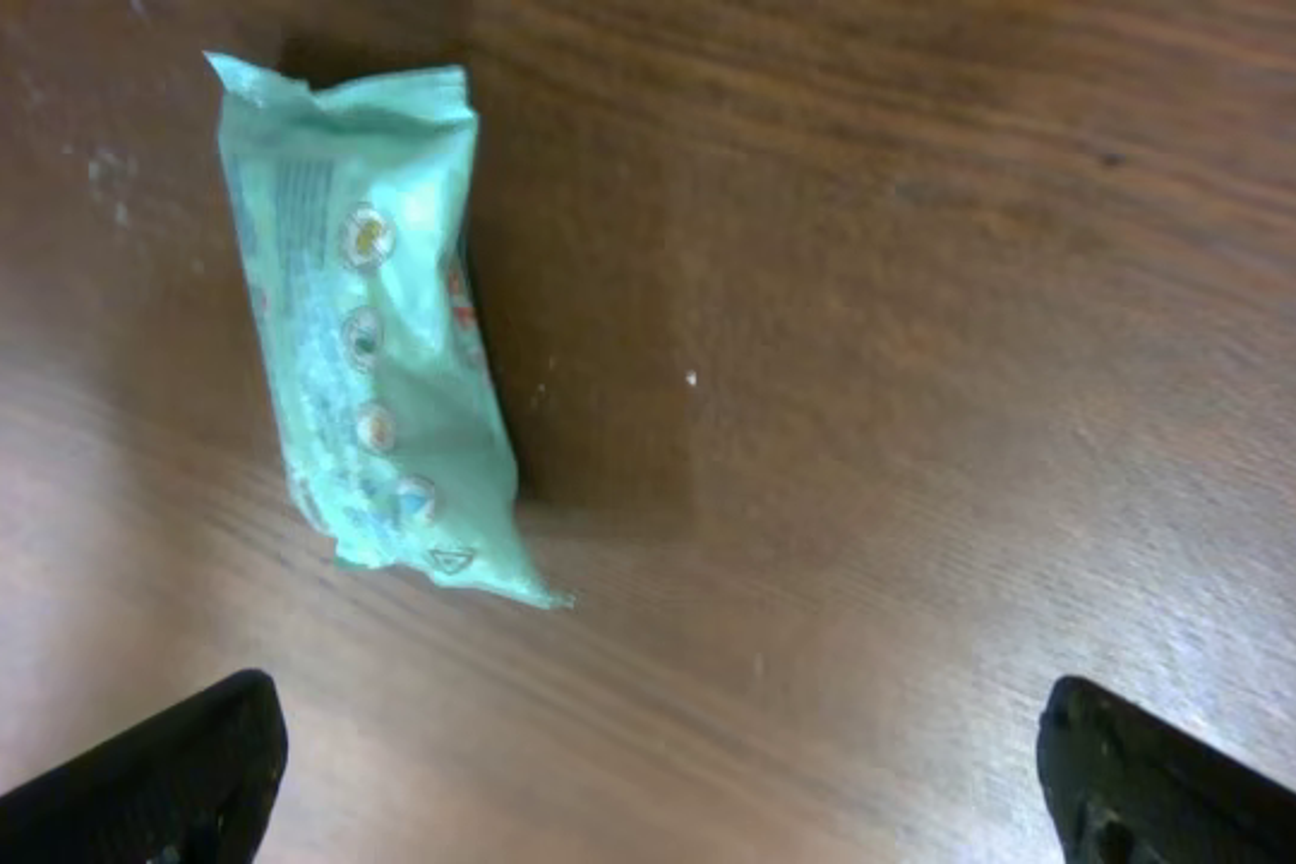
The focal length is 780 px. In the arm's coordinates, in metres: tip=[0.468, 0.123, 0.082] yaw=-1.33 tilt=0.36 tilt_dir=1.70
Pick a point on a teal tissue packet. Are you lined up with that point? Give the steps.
Teal tissue packet: at (346, 157)
Spot straight below the gripper: (800, 442)
Offset right in the image ≈ -0.090 m
Offset up in the image ≈ 0.060 m
Image right, in the arm's axes = (cos(yaw), sin(yaw)) = (cos(-1.33), sin(-1.33)) = (0.238, -0.971)
Image up, in the arm's axes = (-sin(yaw), cos(yaw)) = (0.971, 0.238)
Move = offset right · image right + offset up · image up = -0.090 · (0.238, -0.971) + 0.060 · (0.971, 0.238) = (0.037, 0.102) m
New position = tip + move = (0.468, 0.123) + (0.037, 0.102) = (0.505, 0.225) m
Distance to move = √(0.037² + 0.102²) = 0.109 m
Lined up (within 0.02 m)? 0.109 ≥ 0.02, so no
